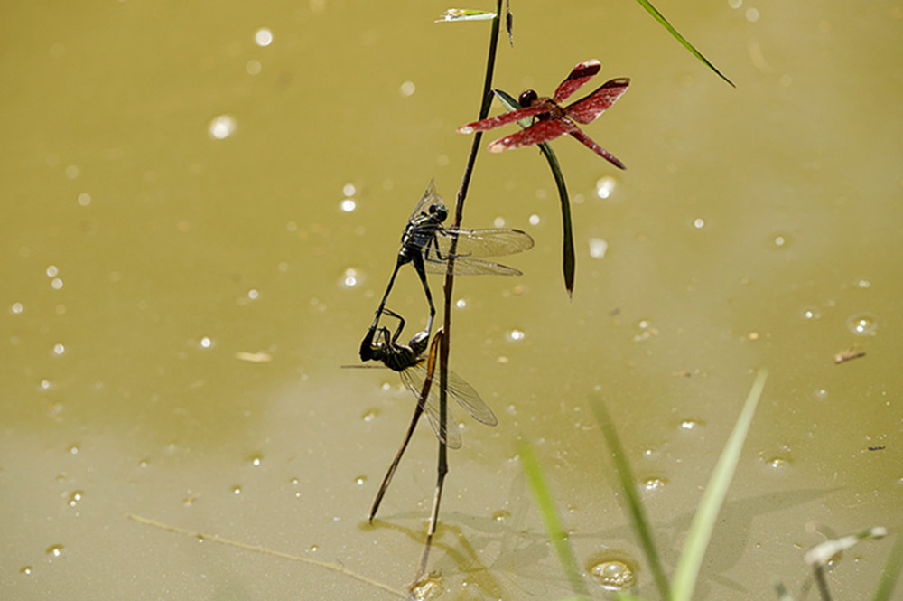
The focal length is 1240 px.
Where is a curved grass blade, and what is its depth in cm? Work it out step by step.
Position in the image: (561, 194)
Endpoints: (505, 91), (572, 297)
Size in the image = √((572 − 505)² + (297 − 91)²) = 217 px
True size ≈ 6.4 cm
Distance = focal length × true size / size in the image = 1240 × 6.4 / 217 = 36.6 cm
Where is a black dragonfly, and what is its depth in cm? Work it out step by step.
Position in the image: (423, 389)
Endpoints: (397, 314), (446, 446)
Size in the image = √((446 − 397)² + (446 − 314)²) = 141 px
True size ≈ 4.9 cm
Distance = focal length × true size / size in the image = 1240 × 4.9 / 141 = 43.1 cm
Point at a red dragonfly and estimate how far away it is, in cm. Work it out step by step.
Position in the image: (557, 115)
Endpoints: (460, 133), (626, 89)
Size in the image = √((626 − 460)² + (133 − 89)²) = 172 px
True size ≈ 5.0 cm
Distance = focal length × true size / size in the image = 1240 × 5.0 / 172 = 36.0 cm
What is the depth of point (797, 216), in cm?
55.7
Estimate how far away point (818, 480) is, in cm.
45.4
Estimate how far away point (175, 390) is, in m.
0.527
